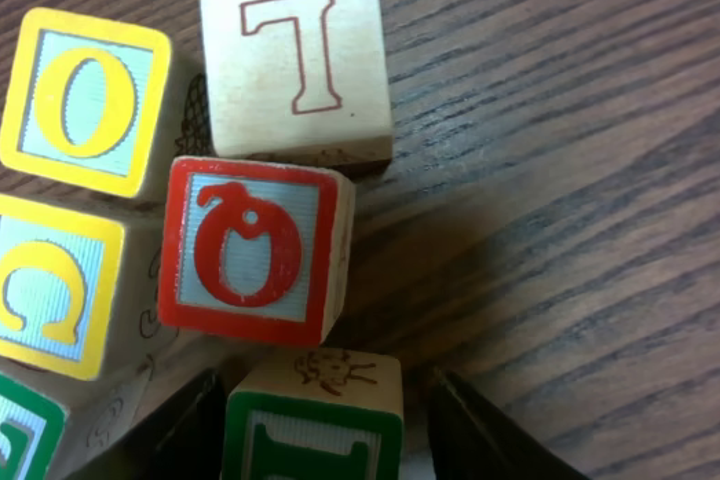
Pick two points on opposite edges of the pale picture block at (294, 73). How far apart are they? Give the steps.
Actual size ≈ 2.9 cm
Edge pixels: (208, 82), (384, 65)
Apparent size = √((384 - 208)² + (82 - 65)²) = 177 px
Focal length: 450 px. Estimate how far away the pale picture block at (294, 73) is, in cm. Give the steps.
Depth = focal length · actual size / apparent size = 450 · 2.9 / 177 = 7.4 cm
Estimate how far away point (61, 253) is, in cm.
8.0
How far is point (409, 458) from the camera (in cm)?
10.1
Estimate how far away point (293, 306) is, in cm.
7.4
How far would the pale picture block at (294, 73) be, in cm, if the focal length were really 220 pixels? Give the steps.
Depth = focal length · actual size / apparent size = 220 · 2.9 / 177 = 3.6 cm
